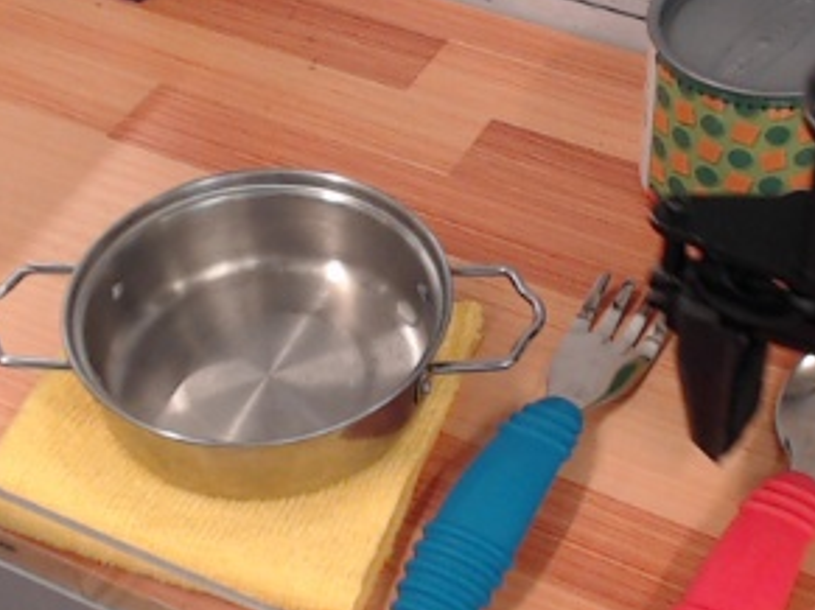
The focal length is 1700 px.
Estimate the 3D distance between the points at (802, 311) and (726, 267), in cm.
2.0
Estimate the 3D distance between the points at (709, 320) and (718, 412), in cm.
3.0
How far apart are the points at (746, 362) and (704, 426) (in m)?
0.019
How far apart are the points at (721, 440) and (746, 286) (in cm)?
4.1
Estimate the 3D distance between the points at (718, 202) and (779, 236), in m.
0.017
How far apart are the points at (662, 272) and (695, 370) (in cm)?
2.4
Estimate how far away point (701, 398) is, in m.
0.408
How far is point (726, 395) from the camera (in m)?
0.404
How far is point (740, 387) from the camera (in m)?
0.414
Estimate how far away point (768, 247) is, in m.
0.382
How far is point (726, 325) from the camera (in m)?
0.389
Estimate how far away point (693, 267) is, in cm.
40.4
